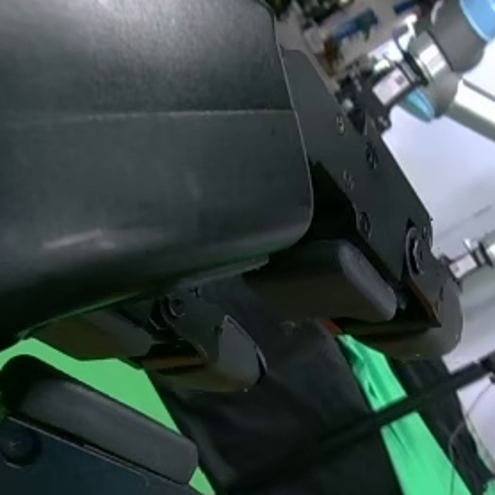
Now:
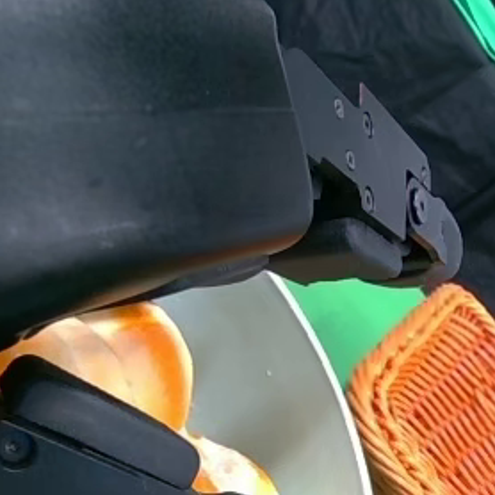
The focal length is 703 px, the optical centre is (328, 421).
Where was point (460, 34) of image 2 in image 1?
hidden
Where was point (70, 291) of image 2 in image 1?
on the gripper
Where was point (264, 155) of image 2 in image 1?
on the gripper
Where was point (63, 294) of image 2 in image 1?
on the gripper
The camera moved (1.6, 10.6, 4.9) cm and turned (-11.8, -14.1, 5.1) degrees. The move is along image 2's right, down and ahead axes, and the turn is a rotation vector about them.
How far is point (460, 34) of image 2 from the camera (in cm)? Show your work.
Same point in image 1: hidden, so can't triangulate
Depth by eye ≈ 77.6 cm
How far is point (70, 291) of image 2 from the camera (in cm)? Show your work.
Same point in image 1: it moves with the camera, so can't triangulate
Depth by eye ≈ 6.6 cm
